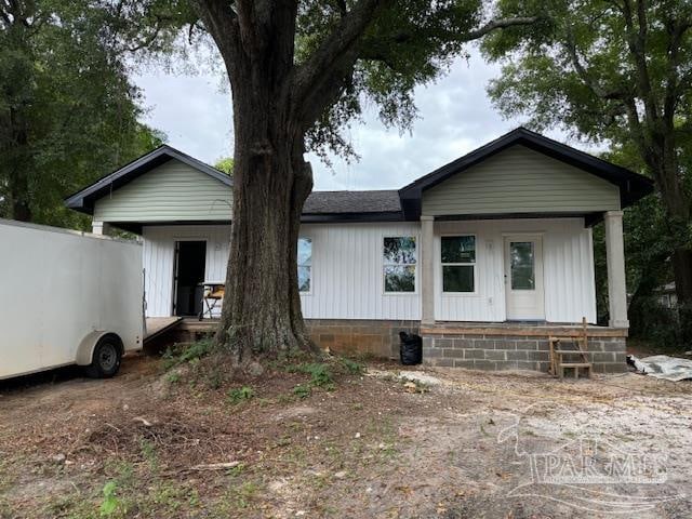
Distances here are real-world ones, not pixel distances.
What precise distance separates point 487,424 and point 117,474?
3.37 metres

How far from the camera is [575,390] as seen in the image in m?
7.13

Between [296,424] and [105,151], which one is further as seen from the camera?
[105,151]

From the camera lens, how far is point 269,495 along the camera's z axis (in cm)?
318

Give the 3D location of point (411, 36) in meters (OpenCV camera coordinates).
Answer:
(1.29, -4.41, 9.23)

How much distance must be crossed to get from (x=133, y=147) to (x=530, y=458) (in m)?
17.1

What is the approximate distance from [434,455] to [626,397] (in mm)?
4344

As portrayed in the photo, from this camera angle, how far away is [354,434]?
14.3ft

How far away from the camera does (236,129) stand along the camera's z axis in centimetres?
690

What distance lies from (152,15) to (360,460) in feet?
32.9

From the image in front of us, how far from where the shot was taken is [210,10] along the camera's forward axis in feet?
21.8

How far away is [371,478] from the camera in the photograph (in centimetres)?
341

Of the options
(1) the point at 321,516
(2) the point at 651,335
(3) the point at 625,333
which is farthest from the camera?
(2) the point at 651,335

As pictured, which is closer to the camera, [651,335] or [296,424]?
[296,424]

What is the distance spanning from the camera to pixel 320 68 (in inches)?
275

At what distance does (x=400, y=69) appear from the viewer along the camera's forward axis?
982cm

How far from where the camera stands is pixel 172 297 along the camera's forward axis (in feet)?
40.0

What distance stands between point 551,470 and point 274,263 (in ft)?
14.4

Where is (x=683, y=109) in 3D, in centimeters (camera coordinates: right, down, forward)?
(1041, -461, 1438)

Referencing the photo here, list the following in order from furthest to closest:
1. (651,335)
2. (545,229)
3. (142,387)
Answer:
(651,335)
(545,229)
(142,387)

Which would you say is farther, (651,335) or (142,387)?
(651,335)

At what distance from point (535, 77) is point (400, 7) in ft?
29.4

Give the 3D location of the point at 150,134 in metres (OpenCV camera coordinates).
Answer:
(-8.70, -5.56, 20.80)
